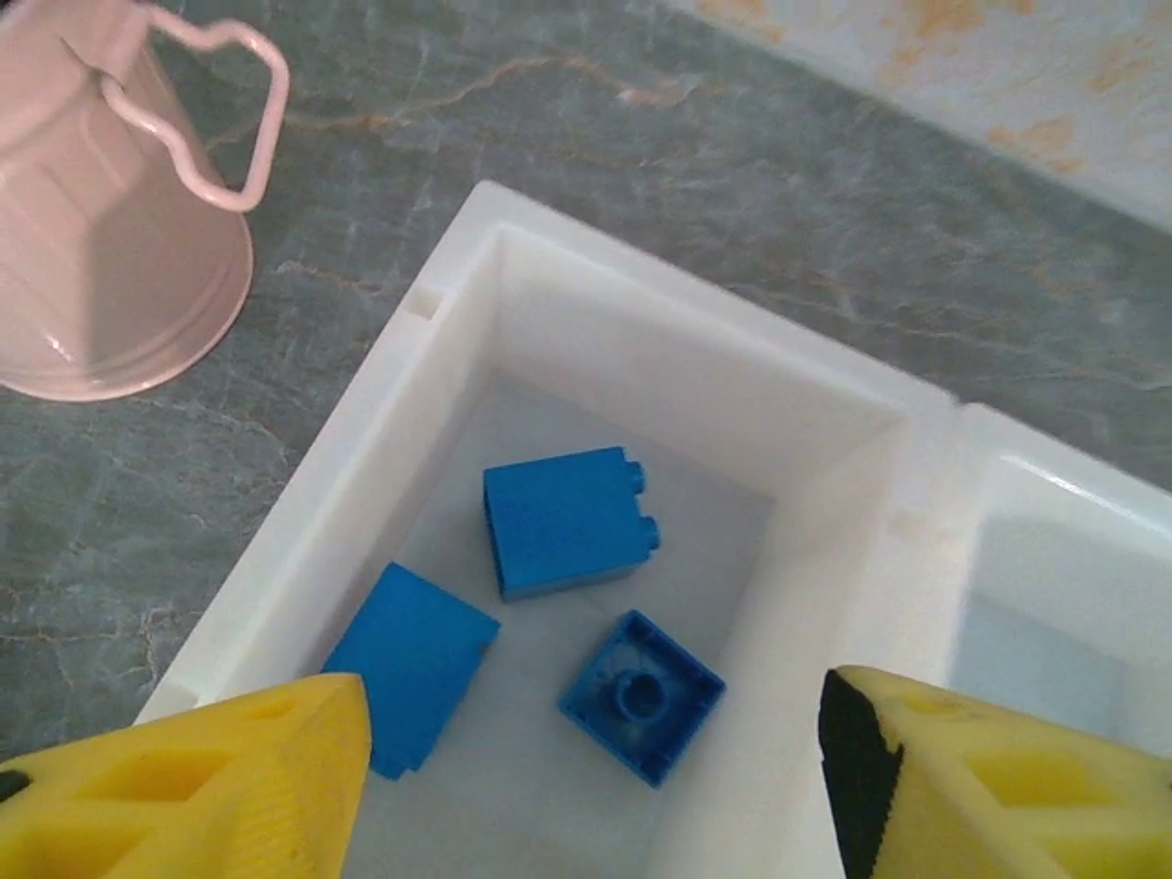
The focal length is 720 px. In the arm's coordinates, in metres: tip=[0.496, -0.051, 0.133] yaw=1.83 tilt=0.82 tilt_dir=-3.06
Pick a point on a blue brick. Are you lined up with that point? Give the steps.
Blue brick: pixel (568, 526)
Where the gripper would land, going straight down: (515, 706)
Offset right in the image ≈ 0.011 m
Offset up in the image ≈ 0.044 m
Image right, in the arm's axes = (cos(yaw), sin(yaw)) = (cos(1.83), sin(1.83)) = (-0.256, 0.967)
Image up, in the arm's axes = (-sin(yaw), cos(yaw)) = (-0.967, -0.256)
Move = offset right × image right + offset up × image up = 0.011 × (-0.256, 0.967) + 0.044 × (-0.967, -0.256) = (-0.045, -0.001) m
Goal = tip + move = (0.496, -0.051) + (-0.045, -0.001) = (0.451, -0.052) m
Length of the move = √((-0.045)² + (-0.001)²) = 0.045 m
Lined up (within 0.02 m)? 0.045 ≥ 0.02, so no
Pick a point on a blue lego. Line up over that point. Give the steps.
Blue lego: pixel (645, 694)
Where the gripper would land, going straight down: (515, 706)
Offset right in the image ≈ 0.033 m
Offset up in the image ≈ 0.003 m
Image right, in the arm's axes = (cos(yaw), sin(yaw)) = (cos(1.83), sin(1.83)) = (-0.256, 0.967)
Image up, in the arm's axes = (-sin(yaw), cos(yaw)) = (-0.967, -0.256)
Move = offset right × image right + offset up × image up = 0.033 × (-0.256, 0.967) + 0.003 × (-0.967, -0.256) = (-0.011, 0.031) m
Goal = tip + move = (0.496, -0.051) + (-0.011, 0.031) = (0.485, -0.020) m
Length of the move = √((-0.011)² + 0.031²) = 0.033 m
Lined up to begin with (within 0.02 m)? 0.033 ≥ 0.02, so no
